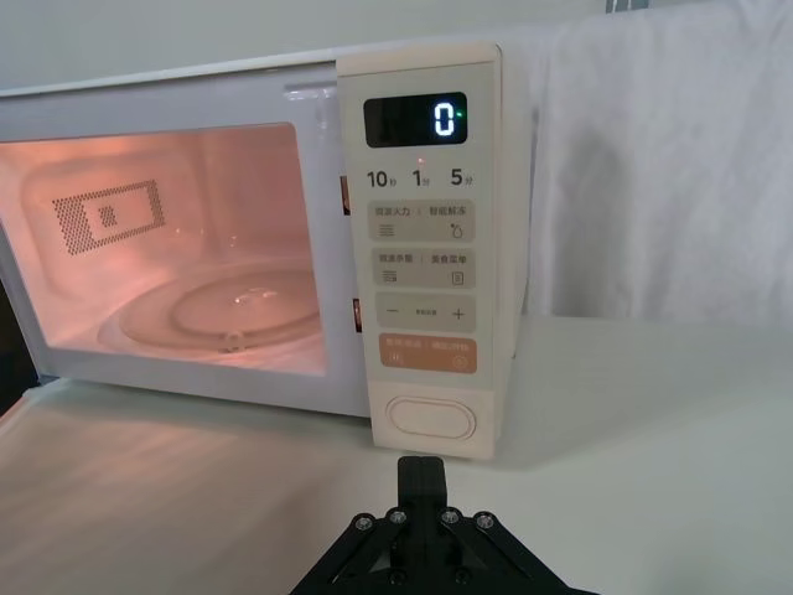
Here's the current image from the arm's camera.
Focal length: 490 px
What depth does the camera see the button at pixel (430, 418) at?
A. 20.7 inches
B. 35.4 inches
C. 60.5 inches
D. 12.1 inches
D. 12.1 inches
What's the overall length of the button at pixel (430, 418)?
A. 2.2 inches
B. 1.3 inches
A. 2.2 inches
